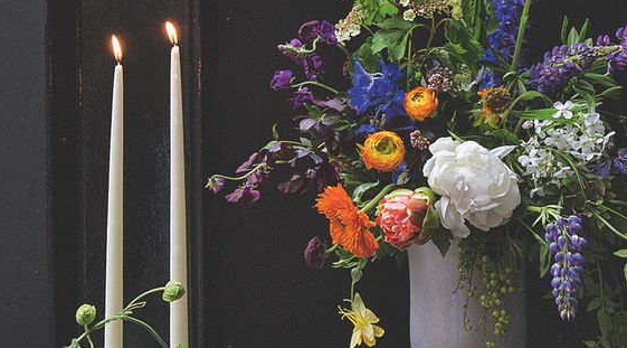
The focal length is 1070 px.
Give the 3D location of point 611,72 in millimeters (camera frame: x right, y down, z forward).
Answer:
(324, -111, 1163)

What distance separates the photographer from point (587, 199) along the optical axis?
1015mm

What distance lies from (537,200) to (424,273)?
0.46 ft

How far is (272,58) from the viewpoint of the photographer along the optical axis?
1.28m

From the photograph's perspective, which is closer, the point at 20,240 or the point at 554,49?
the point at 554,49

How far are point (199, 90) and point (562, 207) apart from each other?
0.46 m

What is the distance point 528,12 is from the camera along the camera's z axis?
42.4 inches

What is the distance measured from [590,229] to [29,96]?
0.66 metres

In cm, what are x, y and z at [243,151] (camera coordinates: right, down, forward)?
(-8, -3, 128)

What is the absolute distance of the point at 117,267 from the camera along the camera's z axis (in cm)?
97

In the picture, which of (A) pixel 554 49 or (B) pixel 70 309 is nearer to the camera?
(A) pixel 554 49

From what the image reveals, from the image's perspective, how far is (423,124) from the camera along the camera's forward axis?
42.4 inches

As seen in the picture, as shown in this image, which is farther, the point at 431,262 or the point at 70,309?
the point at 70,309

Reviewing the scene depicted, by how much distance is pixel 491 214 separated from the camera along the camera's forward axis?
97 centimetres

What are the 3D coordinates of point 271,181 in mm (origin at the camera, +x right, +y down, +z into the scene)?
(-51, 9, 1280)

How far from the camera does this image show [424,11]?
1.04 metres

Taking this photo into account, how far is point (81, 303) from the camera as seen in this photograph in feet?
4.26

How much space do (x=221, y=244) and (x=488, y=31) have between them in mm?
418

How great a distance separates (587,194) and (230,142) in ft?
1.48

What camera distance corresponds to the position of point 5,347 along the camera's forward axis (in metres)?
1.28

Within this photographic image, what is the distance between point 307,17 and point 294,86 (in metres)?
0.21
